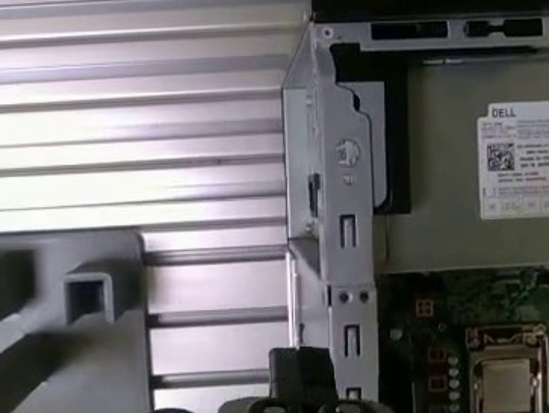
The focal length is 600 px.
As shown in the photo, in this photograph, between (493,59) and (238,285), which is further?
(238,285)

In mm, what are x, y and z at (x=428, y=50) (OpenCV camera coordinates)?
(54, -54, 211)

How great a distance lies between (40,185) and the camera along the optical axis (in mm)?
367

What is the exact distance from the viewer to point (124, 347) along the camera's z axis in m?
0.370

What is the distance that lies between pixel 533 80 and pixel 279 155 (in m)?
0.178

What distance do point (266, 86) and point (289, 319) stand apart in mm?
146

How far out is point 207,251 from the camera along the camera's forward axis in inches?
14.74

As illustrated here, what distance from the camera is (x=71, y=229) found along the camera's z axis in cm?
37.0

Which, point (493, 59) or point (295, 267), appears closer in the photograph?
point (493, 59)

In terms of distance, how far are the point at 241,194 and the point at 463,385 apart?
0.180 m

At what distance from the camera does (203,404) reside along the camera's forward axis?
0.379 meters

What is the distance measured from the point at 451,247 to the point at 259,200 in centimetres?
16.9

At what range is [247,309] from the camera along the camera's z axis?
14.85 inches

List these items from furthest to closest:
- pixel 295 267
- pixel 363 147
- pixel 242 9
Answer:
1. pixel 242 9
2. pixel 295 267
3. pixel 363 147

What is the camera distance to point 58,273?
0.365 metres

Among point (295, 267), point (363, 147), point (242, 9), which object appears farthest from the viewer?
point (242, 9)

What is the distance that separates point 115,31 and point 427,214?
0.779 ft

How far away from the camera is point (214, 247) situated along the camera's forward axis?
0.374 m

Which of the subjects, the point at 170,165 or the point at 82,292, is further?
the point at 170,165

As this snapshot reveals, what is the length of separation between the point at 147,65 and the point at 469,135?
21.7 cm

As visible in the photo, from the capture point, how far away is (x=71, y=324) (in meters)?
0.367

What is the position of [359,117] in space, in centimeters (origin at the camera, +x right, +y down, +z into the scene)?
(2.9, -3.0, 20.5)

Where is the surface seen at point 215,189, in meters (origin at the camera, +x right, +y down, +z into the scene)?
(-0.037, -0.010, 0.372)
